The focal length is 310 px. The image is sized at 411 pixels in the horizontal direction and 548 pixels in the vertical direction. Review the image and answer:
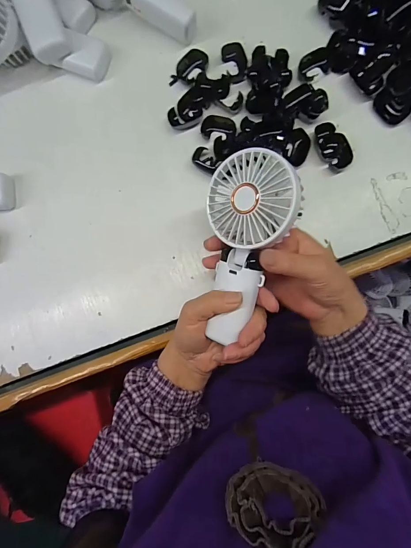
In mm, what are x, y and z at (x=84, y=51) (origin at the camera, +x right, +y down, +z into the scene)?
(-150, -275, 387)

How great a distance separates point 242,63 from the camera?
1.289ft

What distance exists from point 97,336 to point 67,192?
0.621 ft

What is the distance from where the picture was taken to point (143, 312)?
0.391 meters

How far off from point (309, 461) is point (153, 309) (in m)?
0.229

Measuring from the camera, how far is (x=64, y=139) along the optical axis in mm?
405

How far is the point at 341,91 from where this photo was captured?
0.382 metres

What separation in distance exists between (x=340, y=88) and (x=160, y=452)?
1.546ft

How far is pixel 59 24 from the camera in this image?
373 millimetres

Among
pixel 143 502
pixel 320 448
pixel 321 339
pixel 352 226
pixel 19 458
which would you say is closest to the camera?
pixel 143 502

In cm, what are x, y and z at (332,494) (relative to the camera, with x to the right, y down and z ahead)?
(9.7, 17.0, 24.1)

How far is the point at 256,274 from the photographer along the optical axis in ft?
0.955

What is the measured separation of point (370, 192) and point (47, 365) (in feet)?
1.487

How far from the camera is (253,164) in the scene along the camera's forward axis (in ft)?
0.889

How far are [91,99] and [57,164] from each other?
9.4 cm

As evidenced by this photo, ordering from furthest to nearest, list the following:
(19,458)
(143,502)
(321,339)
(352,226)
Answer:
(19,458) > (352,226) > (321,339) > (143,502)

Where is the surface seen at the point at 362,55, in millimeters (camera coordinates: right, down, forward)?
(186, -258, 371)

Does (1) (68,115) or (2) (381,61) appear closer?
(2) (381,61)

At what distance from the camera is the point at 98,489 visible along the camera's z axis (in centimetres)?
31.6

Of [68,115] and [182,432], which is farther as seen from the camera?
[68,115]

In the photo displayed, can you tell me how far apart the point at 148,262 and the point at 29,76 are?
11.69 inches

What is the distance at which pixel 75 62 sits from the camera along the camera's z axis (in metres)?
0.389

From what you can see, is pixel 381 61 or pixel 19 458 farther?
pixel 19 458
